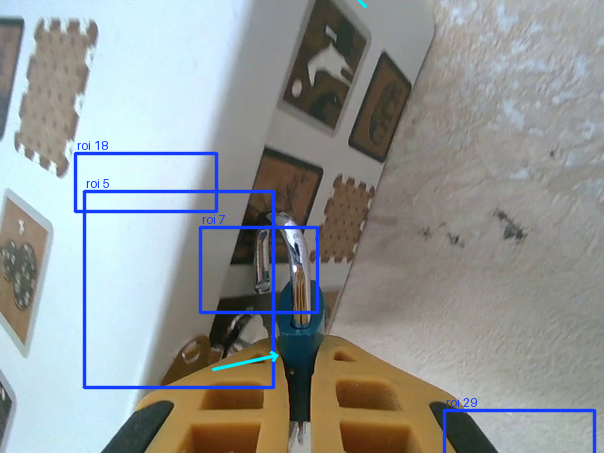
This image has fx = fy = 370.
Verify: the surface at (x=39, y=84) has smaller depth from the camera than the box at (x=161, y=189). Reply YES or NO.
NO
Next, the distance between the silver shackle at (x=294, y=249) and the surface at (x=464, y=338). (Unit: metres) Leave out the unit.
0.071
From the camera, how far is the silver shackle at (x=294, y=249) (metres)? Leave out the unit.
0.080
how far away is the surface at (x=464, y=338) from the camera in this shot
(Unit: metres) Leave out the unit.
0.116
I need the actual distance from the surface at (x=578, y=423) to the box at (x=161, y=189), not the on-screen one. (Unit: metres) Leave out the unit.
0.121
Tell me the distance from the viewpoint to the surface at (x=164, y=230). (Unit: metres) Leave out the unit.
0.069
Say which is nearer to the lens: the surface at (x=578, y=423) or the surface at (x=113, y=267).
surface at (x=113, y=267)
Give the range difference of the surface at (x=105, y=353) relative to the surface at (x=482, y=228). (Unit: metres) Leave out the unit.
-0.039
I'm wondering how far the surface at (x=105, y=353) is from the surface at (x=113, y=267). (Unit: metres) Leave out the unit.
0.018
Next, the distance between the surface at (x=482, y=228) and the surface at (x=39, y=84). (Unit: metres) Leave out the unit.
0.138
